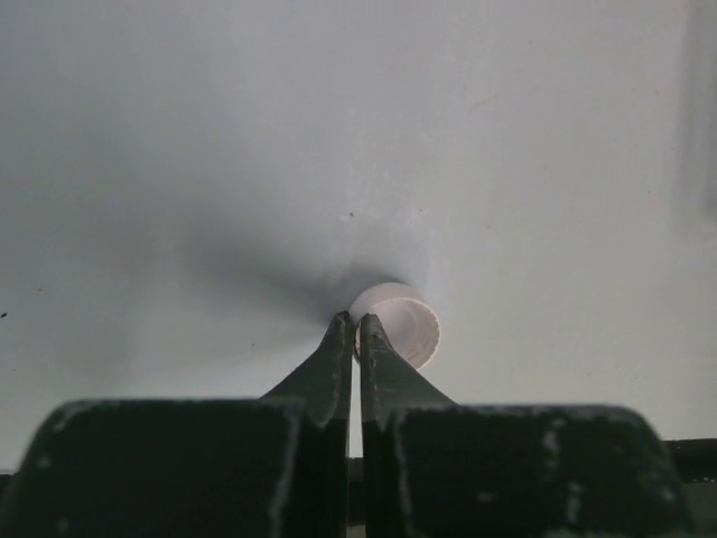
Prompt: Estimate depth: pixel (48, 365). Reply in plain English.
Response: Somewhere near 122 millimeters.

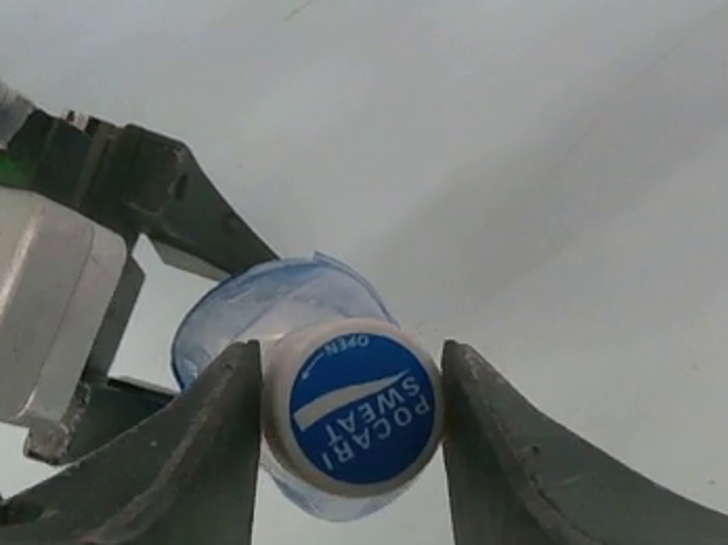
Prompt: Estimate depth: pixel (504, 172). Reply in plain English.
Response: Somewhere near 484 millimeters.

